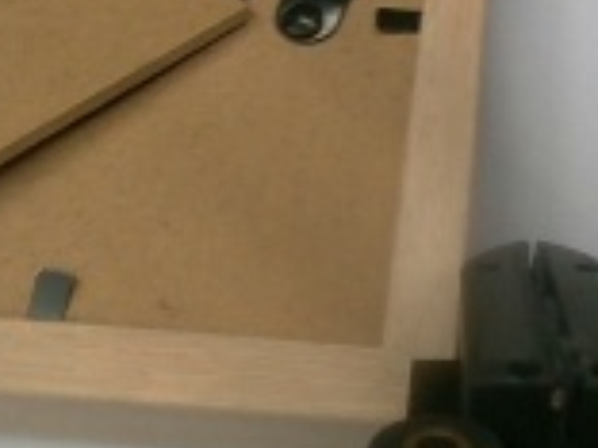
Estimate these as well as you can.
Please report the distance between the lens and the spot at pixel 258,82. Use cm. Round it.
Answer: 12 centimeters
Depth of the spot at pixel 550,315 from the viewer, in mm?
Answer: 80 millimeters
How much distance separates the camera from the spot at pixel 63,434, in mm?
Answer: 126 millimeters
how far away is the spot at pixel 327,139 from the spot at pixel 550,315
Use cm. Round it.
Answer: 4 centimeters
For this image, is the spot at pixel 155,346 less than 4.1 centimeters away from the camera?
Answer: no
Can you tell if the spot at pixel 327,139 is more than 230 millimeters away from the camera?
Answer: no
